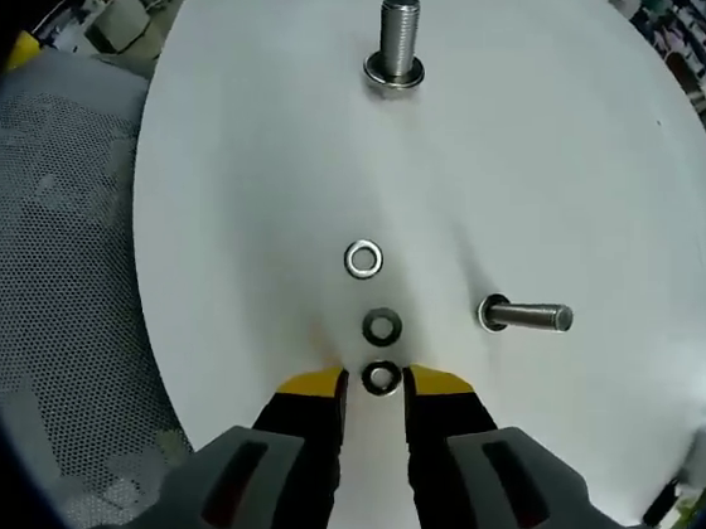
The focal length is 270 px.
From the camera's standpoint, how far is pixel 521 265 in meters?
0.127

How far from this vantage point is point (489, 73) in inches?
5.64

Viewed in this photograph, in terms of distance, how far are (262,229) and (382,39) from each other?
0.125m

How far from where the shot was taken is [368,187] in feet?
0.449

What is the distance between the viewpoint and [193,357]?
0.132 meters

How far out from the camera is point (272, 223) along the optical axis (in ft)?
0.452

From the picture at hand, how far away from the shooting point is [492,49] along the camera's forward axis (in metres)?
0.147

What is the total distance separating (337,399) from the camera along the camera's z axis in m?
0.085

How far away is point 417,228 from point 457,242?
0.072 feet

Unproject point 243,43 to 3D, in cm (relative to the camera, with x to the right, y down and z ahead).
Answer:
(-10.1, -19.6, 16.1)

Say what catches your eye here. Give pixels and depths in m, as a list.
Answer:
- worktop (255, 139): 0.145 m
- small stud (527, 316): 0.086 m

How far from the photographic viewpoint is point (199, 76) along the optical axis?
160mm

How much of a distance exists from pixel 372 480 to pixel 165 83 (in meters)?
0.359

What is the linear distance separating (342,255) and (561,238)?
5.28 inches

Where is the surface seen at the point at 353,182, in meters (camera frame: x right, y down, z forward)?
(0.000, -0.044, 0.138)
